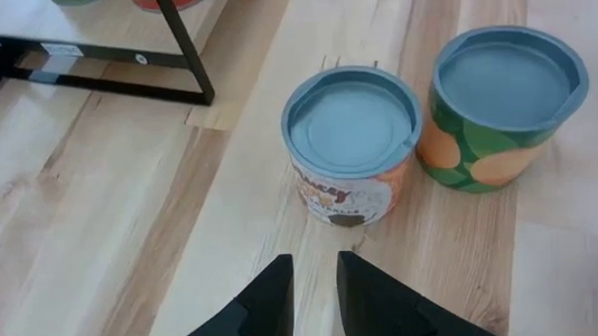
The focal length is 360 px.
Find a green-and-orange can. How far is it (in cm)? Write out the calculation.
Position in the image: (501, 106)
Opposite edges: (437, 57), (541, 147)
Size in the image = √((541 - 437)² + (147 - 57)²) = 138 px
True size ≈ 6.4 cm
Depth = focal length × true size / size in the image = 360 × 6.4 / 138 = 16.7 cm
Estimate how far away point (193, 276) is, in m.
0.209
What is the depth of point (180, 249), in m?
0.218
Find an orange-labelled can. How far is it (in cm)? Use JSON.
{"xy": [351, 141], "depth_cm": 17.3}
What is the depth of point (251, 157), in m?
0.238
